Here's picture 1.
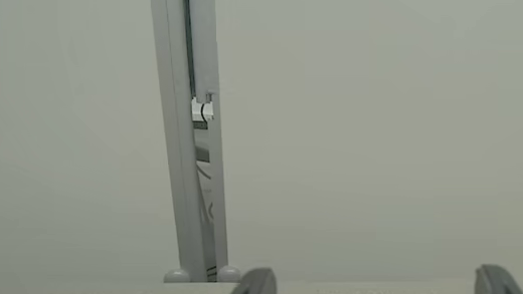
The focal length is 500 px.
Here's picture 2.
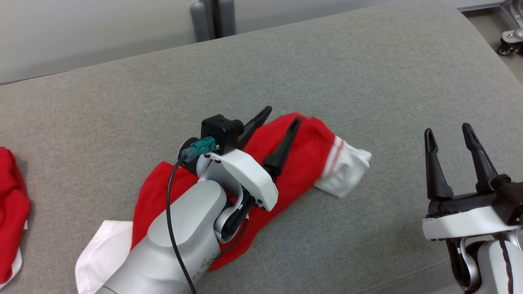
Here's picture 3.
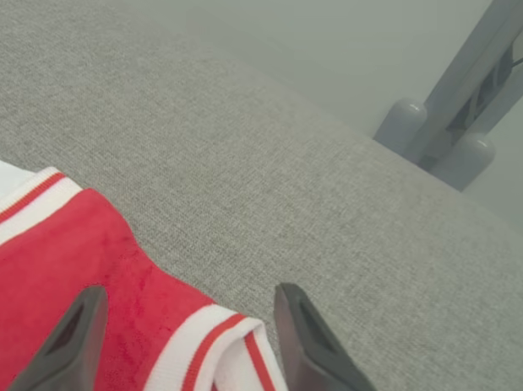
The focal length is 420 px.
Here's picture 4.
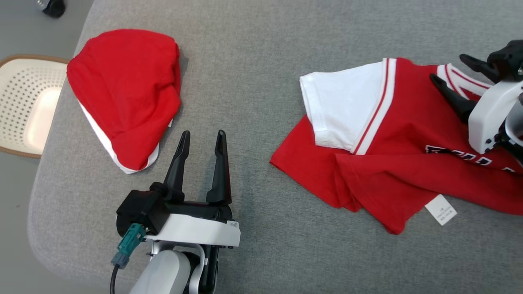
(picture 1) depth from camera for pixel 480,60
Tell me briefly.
62.4 centimeters or so.

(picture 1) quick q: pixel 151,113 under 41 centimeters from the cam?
No.

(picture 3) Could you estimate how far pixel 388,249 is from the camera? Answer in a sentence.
It's 22.1 centimeters away.

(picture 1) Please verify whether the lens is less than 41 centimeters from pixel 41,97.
No.

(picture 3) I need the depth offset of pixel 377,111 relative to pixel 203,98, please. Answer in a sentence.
The gap is 23.3 centimeters.

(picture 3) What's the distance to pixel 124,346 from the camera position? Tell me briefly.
Around 12.2 centimeters.

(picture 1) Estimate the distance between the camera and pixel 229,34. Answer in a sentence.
It's roughly 66.4 centimeters from the lens.

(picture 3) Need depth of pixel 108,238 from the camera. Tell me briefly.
14.8 centimeters, roughly.

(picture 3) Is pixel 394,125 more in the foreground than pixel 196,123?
No.

